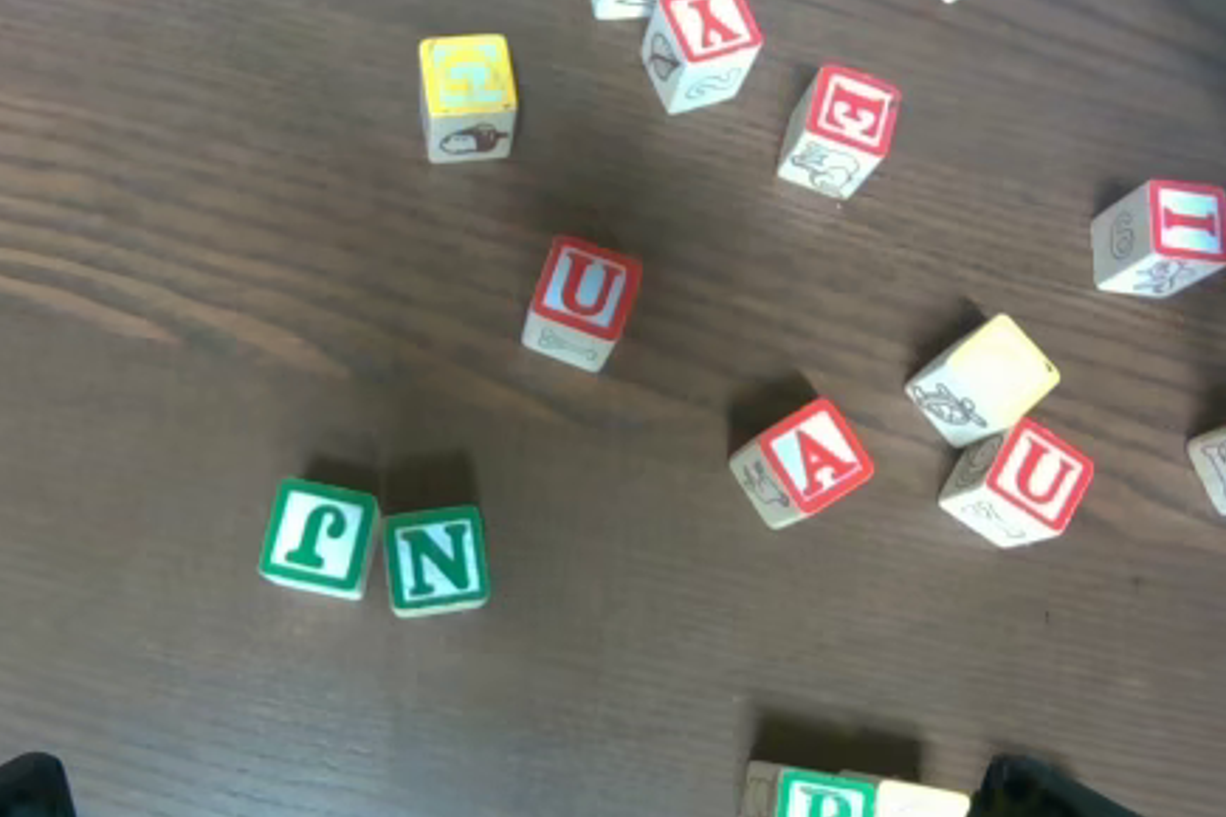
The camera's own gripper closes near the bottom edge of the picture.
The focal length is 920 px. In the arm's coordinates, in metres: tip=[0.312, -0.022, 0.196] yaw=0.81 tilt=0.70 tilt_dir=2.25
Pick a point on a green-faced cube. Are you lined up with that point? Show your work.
Green-faced cube: pixel (322, 516)
Where the gripper would land if lowered straight down: (438, 737)
Error right in the picture ≈ -0.037 m
Error up in the picture ≈ 0.065 m
Picture right, in the arm's axes = (cos(yaw), sin(yaw)) = (cos(0.81), sin(0.81)) = (0.689, 0.724)
Picture up, in the arm's axes = (-sin(yaw), cos(yaw)) = (-0.724, 0.689)
Move = error right × picture right + error up × picture up = -0.037 × (0.689, 0.724) + 0.065 × (-0.724, 0.689) = (-0.073, 0.018) m
Target = tip + move = (0.312, -0.022) + (-0.073, 0.018) = (0.239, -0.004) m
Length of the move = √((-0.073)² + 0.018²) = 0.075 m
Lined up (within 0.02 m)? 0.075 ≥ 0.02, so no
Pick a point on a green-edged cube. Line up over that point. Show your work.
Green-edged cube: pixel (804, 809)
Where the gripper would land if lowered straight down: (438, 737)
Error right in the picture ≈ 0.108 m
Error up in the picture ≈ -0.020 m
Picture right, in the arm's axes = (cos(yaw), sin(yaw)) = (cos(0.81), sin(0.81)) = (0.689, 0.724)
Picture up, in the arm's axes = (-sin(yaw), cos(yaw)) = (-0.724, 0.689)
Move = error right × picture right + error up × picture up = 0.108 × (0.689, 0.724) + (-0.020) × (-0.724, 0.689) = (0.089, 0.064) m
Target = tip + move = (0.312, -0.022) + (0.089, 0.064) = (0.401, 0.042) m
Length of the move = √(0.089² + 0.064²) = 0.110 m
Already lined up (within 0.02 m)? 0.110 ≥ 0.02, so no
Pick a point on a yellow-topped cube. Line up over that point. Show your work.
Yellow-topped cube: pixel (466, 91)
Where the gripper would land if lowered straight down: (438, 737)
Error right in the picture ≈ 0.003 m
Error up in the picture ≈ 0.211 m
Picture right, in the arm's axes = (cos(yaw), sin(yaw)) = (cos(0.81), sin(0.81)) = (0.689, 0.724)
Picture up, in the arm's axes = (-sin(yaw), cos(yaw)) = (-0.724, 0.689)
Move = error right × picture right + error up × picture up = 0.003 × (0.689, 0.724) + 0.211 × (-0.724, 0.689) = (-0.151, 0.148) m
Target = tip + move = (0.312, -0.022) + (-0.151, 0.148) = (0.161, 0.126) m
Length of the move = √((-0.151)² + 0.148²) = 0.211 m
Already lined up (within 0.02 m)? 0.211 ≥ 0.02, so no
